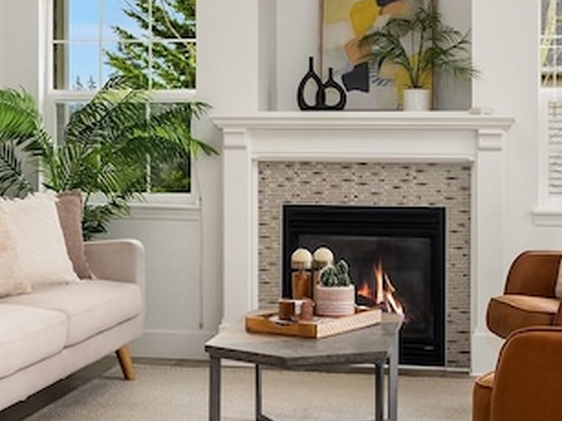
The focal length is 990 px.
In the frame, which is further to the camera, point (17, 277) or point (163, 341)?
point (163, 341)

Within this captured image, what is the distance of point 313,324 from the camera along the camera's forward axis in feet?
11.2

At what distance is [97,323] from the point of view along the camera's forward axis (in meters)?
4.25

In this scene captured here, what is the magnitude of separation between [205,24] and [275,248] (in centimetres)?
125

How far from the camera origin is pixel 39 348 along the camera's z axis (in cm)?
369

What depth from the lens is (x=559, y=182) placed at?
202 inches

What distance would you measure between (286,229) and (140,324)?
968mm

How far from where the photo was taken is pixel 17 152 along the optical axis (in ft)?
17.8

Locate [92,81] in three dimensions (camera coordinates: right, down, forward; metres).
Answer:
(-1.05, -0.72, 5.54)

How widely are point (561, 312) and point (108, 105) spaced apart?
2.70 m

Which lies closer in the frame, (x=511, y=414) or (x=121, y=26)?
(x=511, y=414)

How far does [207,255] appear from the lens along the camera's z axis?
212 inches

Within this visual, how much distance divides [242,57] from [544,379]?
125 inches

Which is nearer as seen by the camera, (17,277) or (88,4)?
(17,277)

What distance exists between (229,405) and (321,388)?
1.74ft

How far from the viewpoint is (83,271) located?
4692 millimetres

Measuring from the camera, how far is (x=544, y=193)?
5.10 meters

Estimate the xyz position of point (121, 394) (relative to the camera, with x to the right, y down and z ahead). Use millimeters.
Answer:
(-718, 828, 4522)

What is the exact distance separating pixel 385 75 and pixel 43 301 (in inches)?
92.5

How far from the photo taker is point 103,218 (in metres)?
5.14

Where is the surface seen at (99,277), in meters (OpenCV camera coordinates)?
(-0.87, 0.32, 4.80)

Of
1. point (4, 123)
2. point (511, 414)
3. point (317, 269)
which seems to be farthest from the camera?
point (4, 123)

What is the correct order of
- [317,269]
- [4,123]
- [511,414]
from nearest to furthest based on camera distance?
[511,414] < [317,269] < [4,123]
